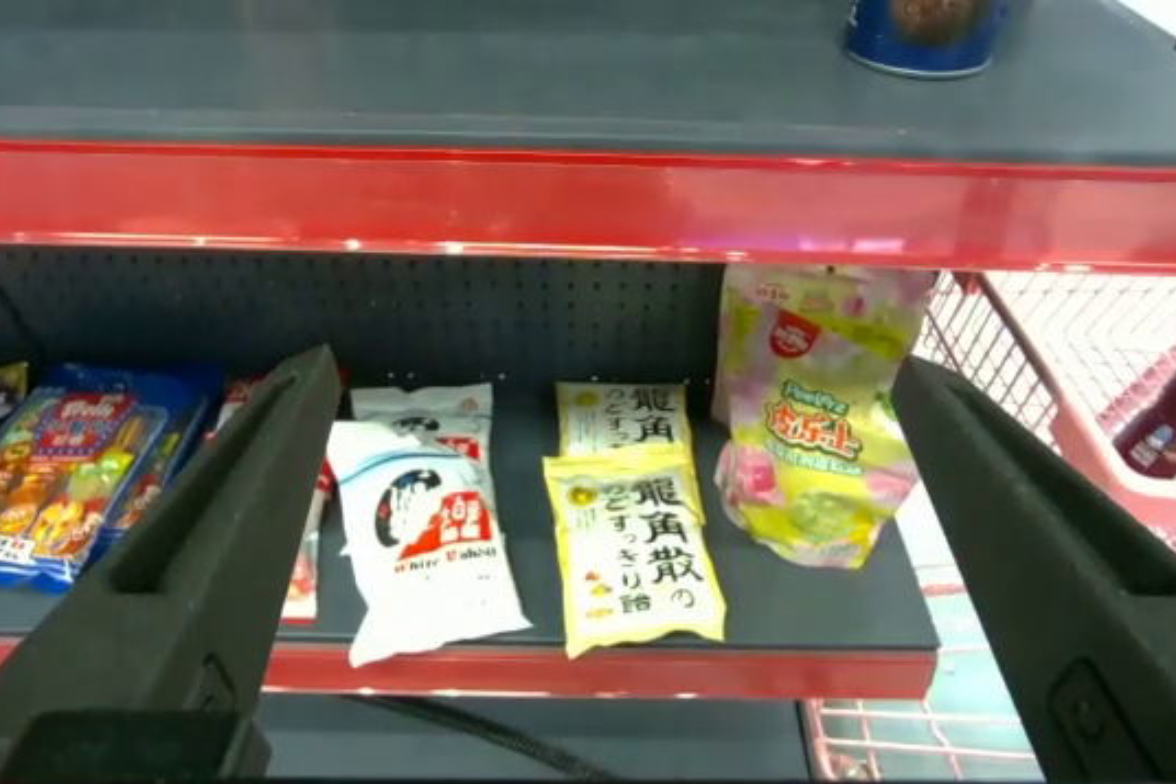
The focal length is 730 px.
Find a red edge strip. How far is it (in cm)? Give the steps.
Location: (444, 200)
Opposite edges: (566, 256), (569, 153)
Size in the image = √((569 − 566)² + (256 − 153)²) = 103 px
Physical size ≈ 3.4 cm
Depth = focal length × physical size ÷ size in the image = 730 × 3.4 ÷ 103 = 24.1 cm
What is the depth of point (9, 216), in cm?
25.4
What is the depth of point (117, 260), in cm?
57.8
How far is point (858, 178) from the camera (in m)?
0.24
